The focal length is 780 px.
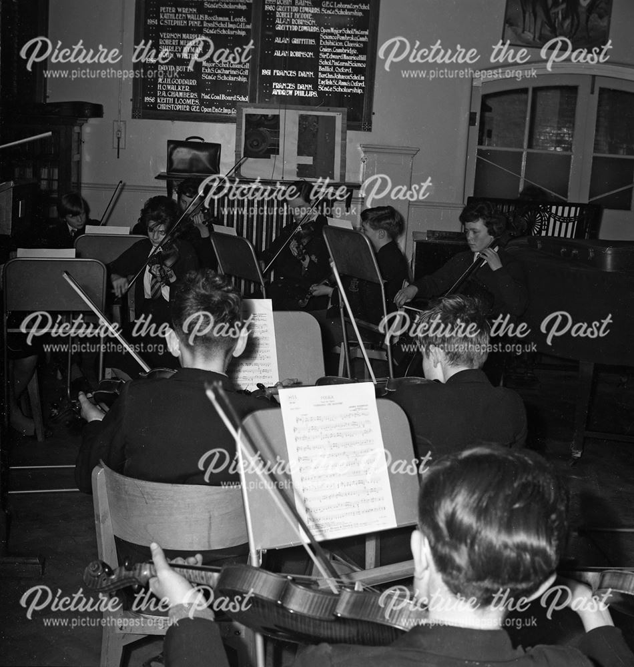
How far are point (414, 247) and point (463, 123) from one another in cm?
200

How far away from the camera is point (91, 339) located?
173 inches

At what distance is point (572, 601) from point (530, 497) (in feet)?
1.28

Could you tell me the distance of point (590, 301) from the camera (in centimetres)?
314

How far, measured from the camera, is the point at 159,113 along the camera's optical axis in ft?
19.6

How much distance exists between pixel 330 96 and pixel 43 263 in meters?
3.59

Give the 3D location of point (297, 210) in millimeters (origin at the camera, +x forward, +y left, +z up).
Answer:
(5234, 128, 831)

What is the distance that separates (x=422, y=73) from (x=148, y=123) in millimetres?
2177

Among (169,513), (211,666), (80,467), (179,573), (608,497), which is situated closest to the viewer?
(211,666)

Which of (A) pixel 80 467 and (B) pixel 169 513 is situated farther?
(A) pixel 80 467

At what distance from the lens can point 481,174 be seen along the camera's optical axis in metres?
6.30

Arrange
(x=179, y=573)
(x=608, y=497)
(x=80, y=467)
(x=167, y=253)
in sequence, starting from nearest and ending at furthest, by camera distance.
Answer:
(x=179, y=573) < (x=80, y=467) < (x=608, y=497) < (x=167, y=253)

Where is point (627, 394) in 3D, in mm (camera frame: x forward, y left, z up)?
(4848, -1942, -382)

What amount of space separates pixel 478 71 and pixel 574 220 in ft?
5.80

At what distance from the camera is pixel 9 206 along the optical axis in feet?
8.52

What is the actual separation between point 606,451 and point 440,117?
11.0 ft

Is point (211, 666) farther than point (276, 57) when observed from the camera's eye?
No

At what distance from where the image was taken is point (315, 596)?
39.7 inches

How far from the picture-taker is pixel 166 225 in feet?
12.5

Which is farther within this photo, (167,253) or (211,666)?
(167,253)

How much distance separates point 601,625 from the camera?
1.06 meters

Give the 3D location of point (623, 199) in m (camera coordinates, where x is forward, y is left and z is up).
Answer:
(6.30, -2.49, 1.09)

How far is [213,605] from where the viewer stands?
1267 mm
